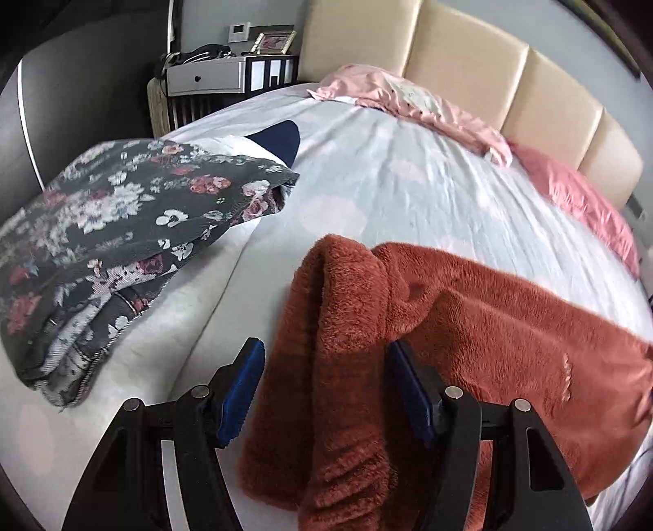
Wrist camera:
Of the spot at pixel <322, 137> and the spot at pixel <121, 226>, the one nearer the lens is the spot at pixel <121, 226>.
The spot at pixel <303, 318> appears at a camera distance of 103 millimeters.
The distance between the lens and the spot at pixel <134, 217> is 113 millimeters.
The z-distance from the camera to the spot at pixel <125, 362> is 94 millimeters.
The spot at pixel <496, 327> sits 111 millimeters from the camera.
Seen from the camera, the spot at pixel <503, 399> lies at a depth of 94 millimeters.
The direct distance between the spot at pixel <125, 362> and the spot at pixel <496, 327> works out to 197 millimeters.
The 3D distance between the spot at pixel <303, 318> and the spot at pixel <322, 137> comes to 382 millimeters.
